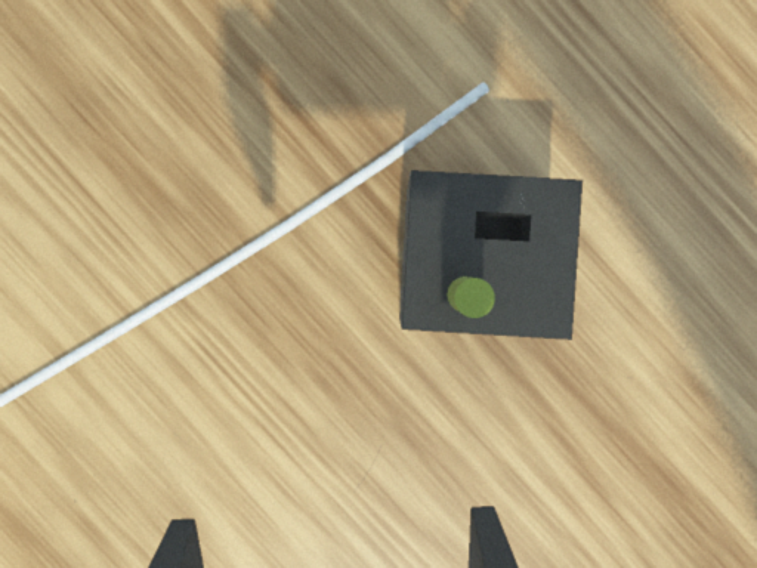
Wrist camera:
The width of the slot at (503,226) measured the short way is 1.0 cm.
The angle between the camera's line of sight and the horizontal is 88°.
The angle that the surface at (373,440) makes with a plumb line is 90°.
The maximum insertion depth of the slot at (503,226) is 1.9 cm.
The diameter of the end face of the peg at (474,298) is 1.3 cm.
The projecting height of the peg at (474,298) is 2.4 cm.
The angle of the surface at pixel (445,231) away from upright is 90°.
